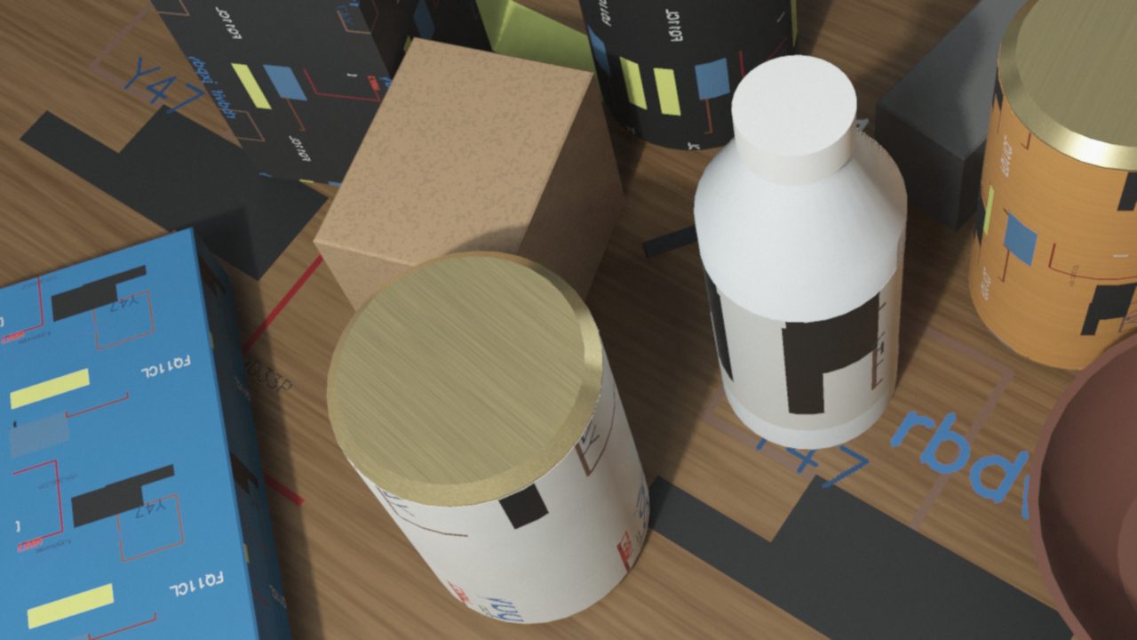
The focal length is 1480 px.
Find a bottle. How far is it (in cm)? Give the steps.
Pixel: (803, 258)
Edges: (700, 252), (903, 252)
Size in the image = 903 − 700 = 203 px
Physical size ≈ 5.4 cm
Distance from the camera = focal length × physical size ÷ size in the image = 1480 × 5.4 ÷ 203 = 39.4 cm
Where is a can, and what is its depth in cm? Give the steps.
Pixel: (493, 434)
Edges: (393, 517), (605, 355)
Size in the image = √((605 − 393)² + (517 − 355)²) = 267 px
Physical size ≈ 7.1 cm
Distance from the camera = focal length × physical size ÷ size in the image = 1480 × 7.1 ÷ 267 = 39.4 cm
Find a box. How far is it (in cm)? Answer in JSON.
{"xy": [476, 171], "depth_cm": 45.4}
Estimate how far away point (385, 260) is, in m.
0.445
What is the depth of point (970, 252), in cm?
49.7
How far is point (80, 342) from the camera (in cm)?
49.7
